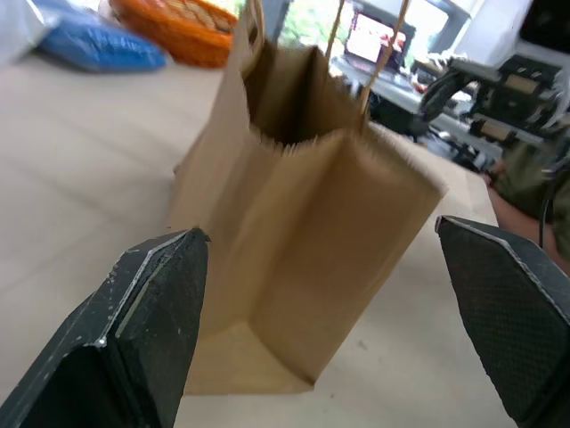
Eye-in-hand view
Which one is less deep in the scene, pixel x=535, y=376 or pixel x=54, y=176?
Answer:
pixel x=535, y=376
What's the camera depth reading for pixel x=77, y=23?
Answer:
about 394 millimetres
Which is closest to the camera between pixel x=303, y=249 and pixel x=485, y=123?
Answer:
pixel x=303, y=249
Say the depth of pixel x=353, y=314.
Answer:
about 180 millimetres
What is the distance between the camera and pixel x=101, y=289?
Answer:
about 62 millimetres
